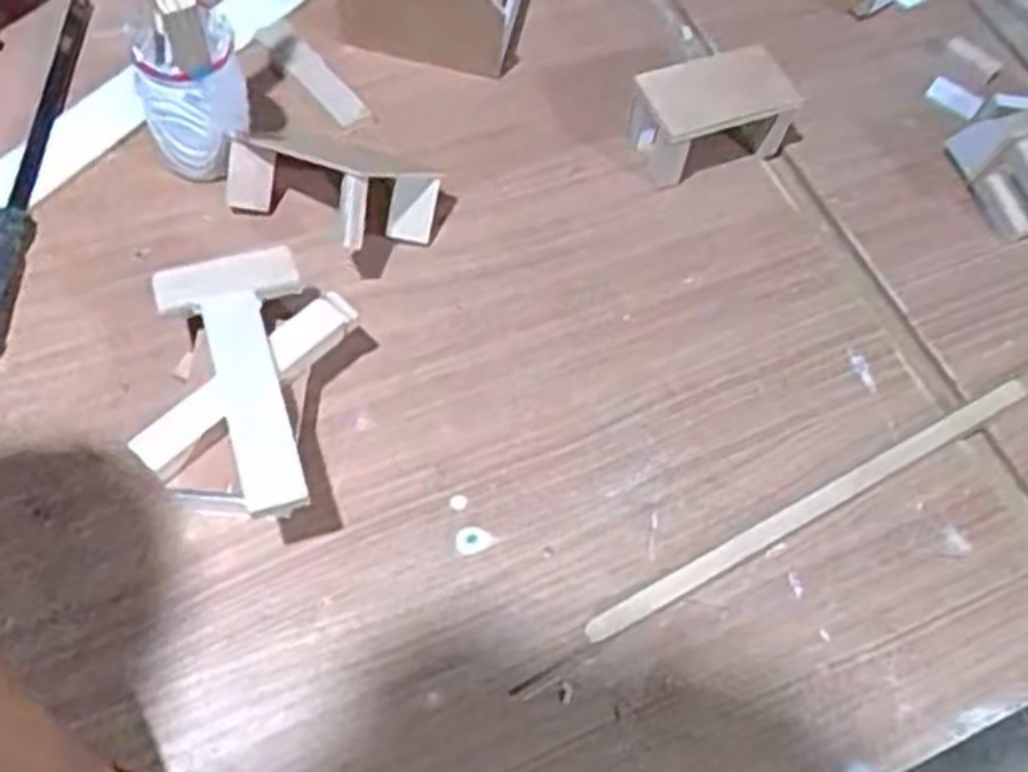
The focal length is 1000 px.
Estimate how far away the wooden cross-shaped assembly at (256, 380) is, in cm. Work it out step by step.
Edges: (255, 249), (255, 516)
True span ≈ 15.0 cm
Apparent span = 516 − 249 = 267 px
Distance = focal length × true span ÷ apparent span = 1000 × 15.0 ÷ 267 = 56.2 cm
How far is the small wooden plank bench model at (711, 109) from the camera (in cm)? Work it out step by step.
Edges: (631, 140), (797, 90)
True span ≈ 12.3 cm
Apparent span = √((797 − 631)² + (140 − 90)²) = 173 px
Distance = focal length × true span ÷ apparent span = 1000 × 12.3 ÷ 173 = 71.1 cm
